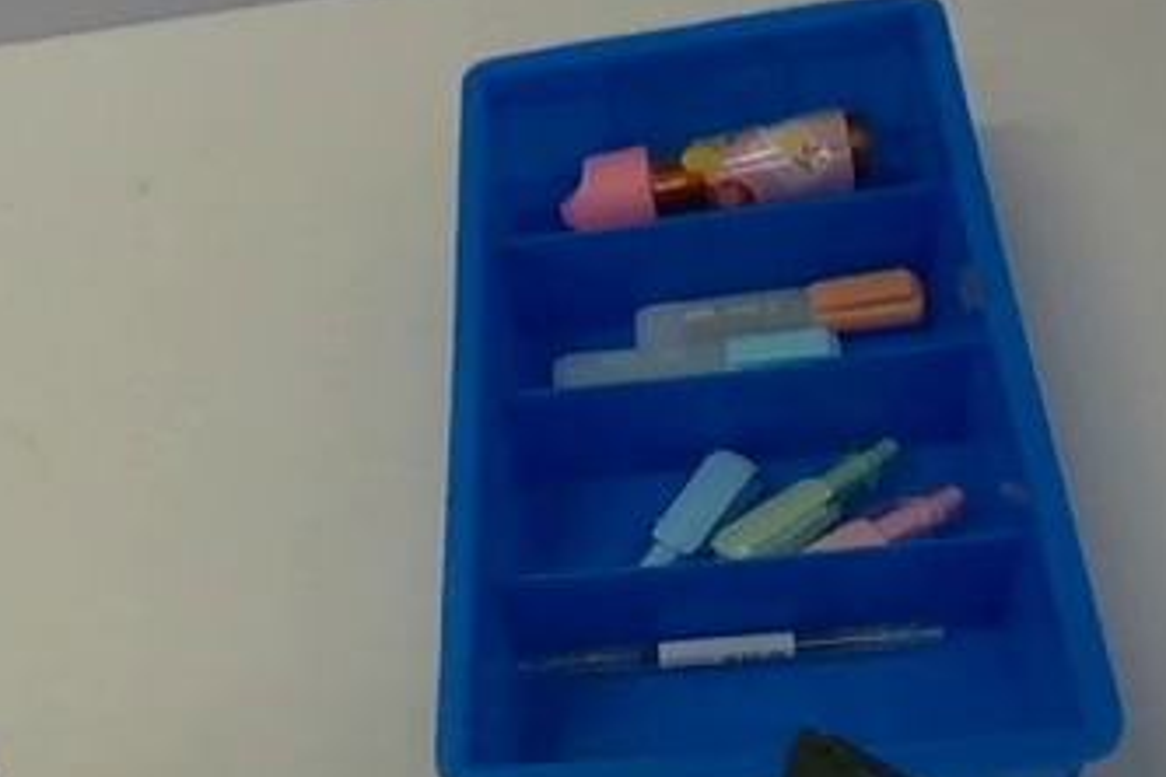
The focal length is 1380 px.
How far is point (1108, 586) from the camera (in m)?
0.495
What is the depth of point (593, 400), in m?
0.520
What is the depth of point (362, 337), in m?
0.639
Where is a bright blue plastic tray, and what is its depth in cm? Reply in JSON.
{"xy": [635, 768], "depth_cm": 40.9}
